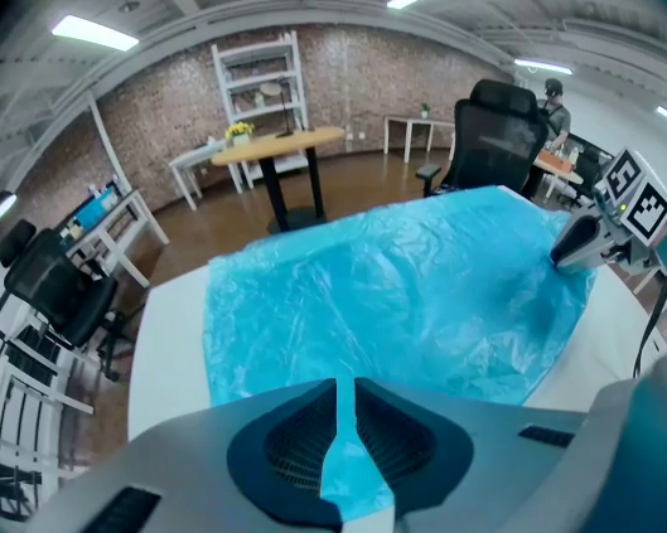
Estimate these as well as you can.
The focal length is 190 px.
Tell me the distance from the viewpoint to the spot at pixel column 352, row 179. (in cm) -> 249.1 cm.
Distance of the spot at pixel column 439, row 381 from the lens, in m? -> 0.133 m.
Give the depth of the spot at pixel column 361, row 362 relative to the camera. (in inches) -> 6.1 in.
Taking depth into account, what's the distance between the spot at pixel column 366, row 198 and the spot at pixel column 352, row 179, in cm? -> 62.6 cm.
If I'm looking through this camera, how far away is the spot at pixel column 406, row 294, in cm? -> 19.8 cm.
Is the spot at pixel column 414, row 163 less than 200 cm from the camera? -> No.
